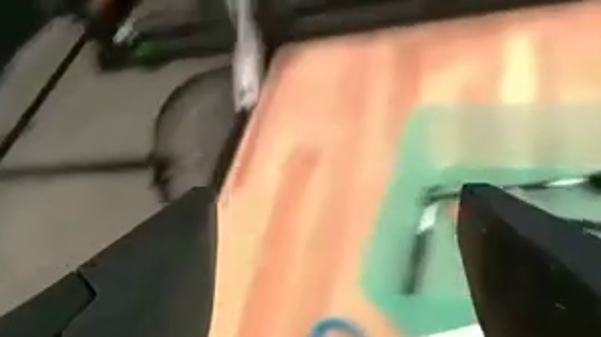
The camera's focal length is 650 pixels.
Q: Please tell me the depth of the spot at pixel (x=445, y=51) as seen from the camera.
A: 27.7 inches.
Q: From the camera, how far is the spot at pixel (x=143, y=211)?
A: 80.4 inches.
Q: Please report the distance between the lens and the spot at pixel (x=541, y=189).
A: 21.0 inches.
